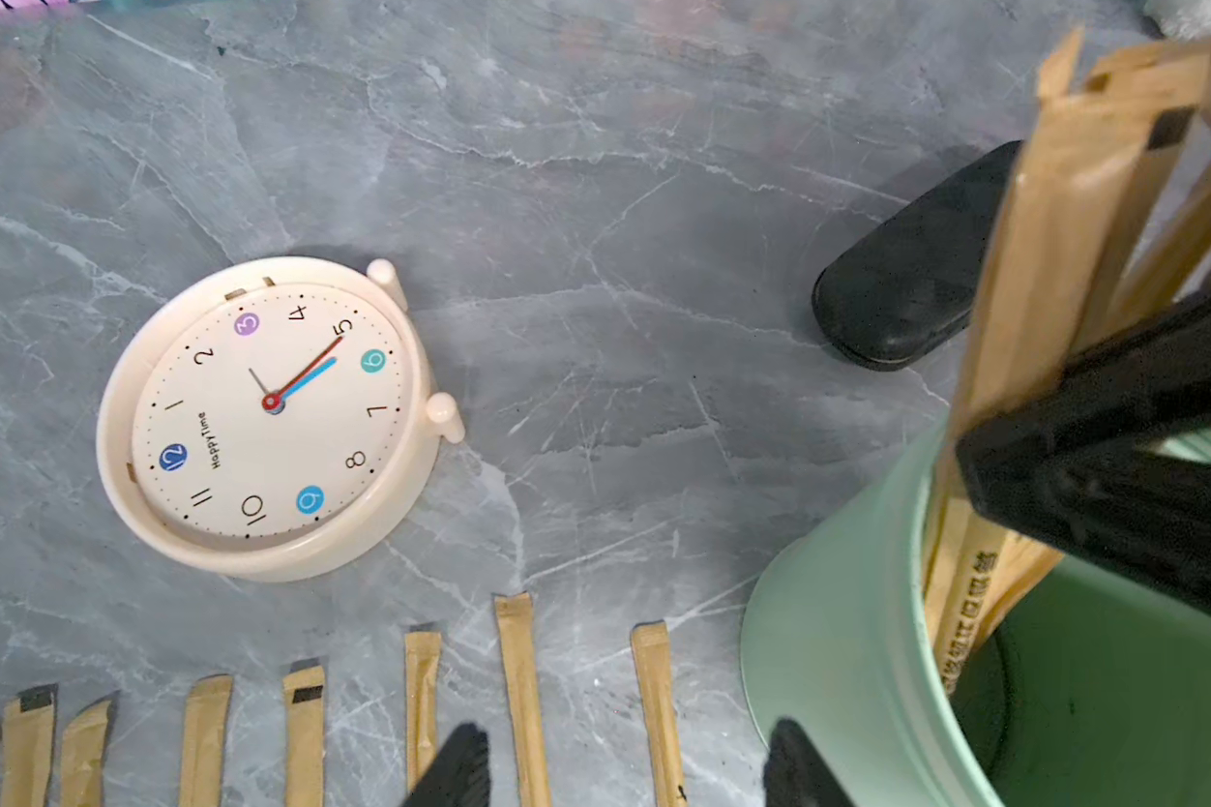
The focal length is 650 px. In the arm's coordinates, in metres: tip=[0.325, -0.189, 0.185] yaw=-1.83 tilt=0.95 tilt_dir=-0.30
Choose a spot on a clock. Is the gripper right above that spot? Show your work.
Clock: pixel (277, 416)
Where the gripper would land: (612, 748)
Gap right in the picture ≈ -0.137 m
Gap up in the picture ≈ 0.113 m
Picture right, in the arm's axes = (cos(yaw), sin(yaw)) = (cos(-1.83), sin(-1.83)) = (-0.256, -0.967)
Picture up, in the arm's axes = (-sin(yaw), cos(yaw)) = (0.967, -0.256)
Move = gap right × picture right + gap up × picture up = -0.137 × (-0.256, -0.967) + 0.113 × (0.967, -0.256) = (0.144, 0.104) m
New position = tip + move = (0.325, -0.189) + (0.144, 0.104) = (0.469, -0.085) m
Length of the move = √(0.144² + 0.104²) = 0.178 m
Lined up (within 0.02 m)? 0.178 ≥ 0.02, so no
